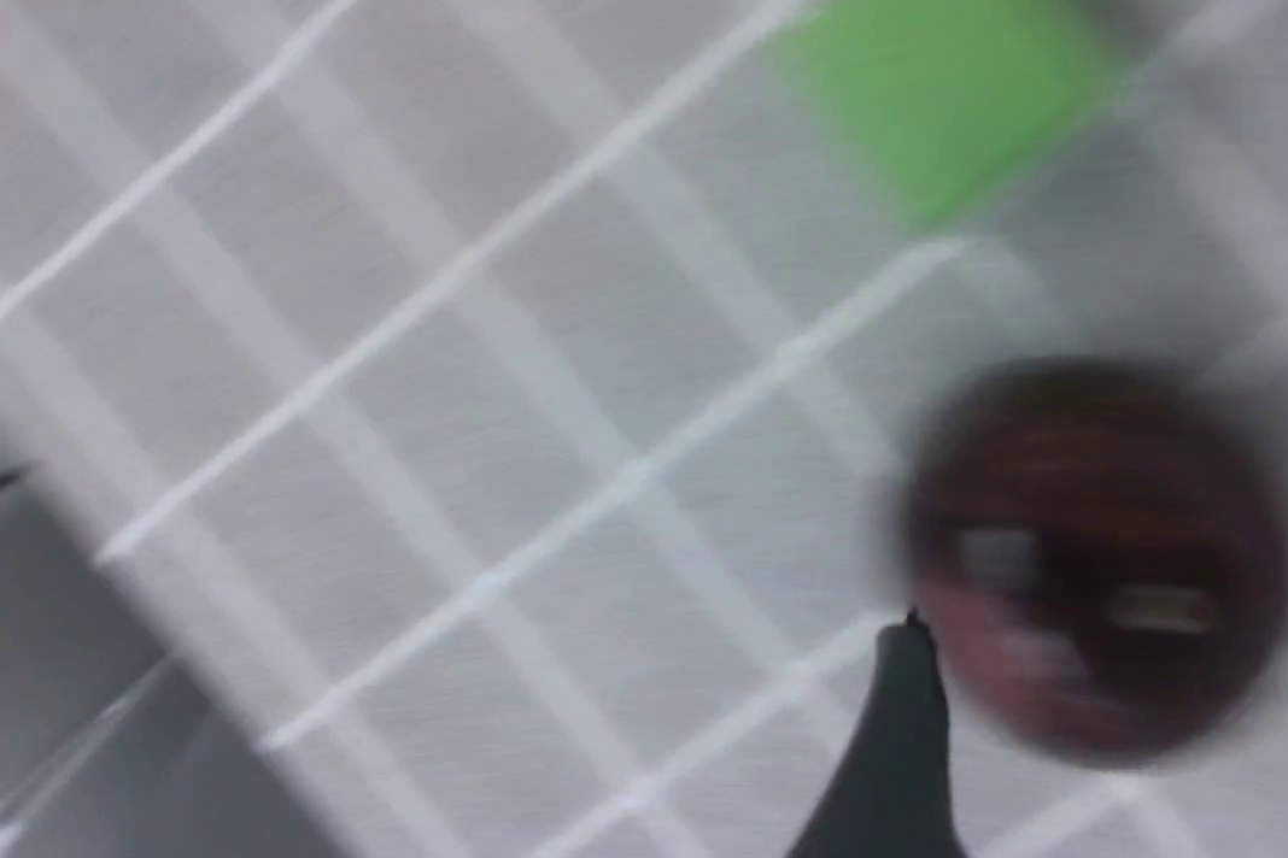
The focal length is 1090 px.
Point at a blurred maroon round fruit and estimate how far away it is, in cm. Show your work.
Pixel: (1090, 558)
Opposite edges: (935, 439), (1254, 682)
Apparent size = √((1254 - 935)² + (682 - 439)²) = 401 px
Physical size ≈ 5.6 cm
Distance = focal length · physical size / apparent size = 1090 · 5.6 / 401 = 15.2 cm
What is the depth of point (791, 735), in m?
0.206
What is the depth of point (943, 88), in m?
0.162
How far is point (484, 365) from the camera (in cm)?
20.3
